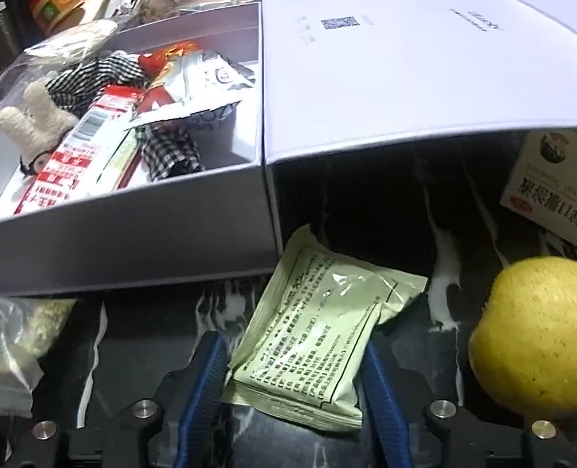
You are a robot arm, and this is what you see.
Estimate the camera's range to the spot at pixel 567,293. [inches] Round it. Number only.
3
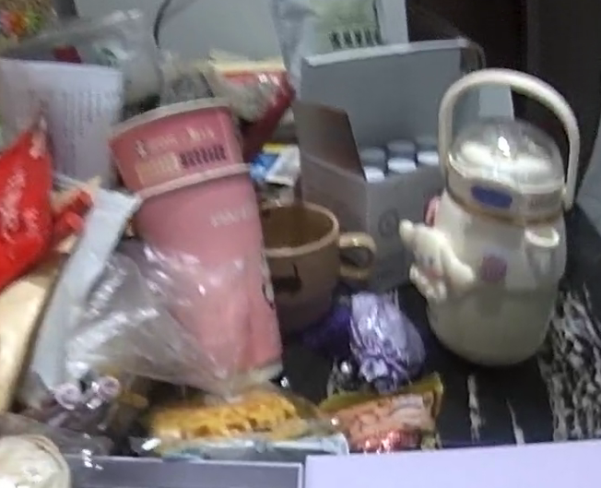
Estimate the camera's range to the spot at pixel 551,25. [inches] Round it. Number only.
121
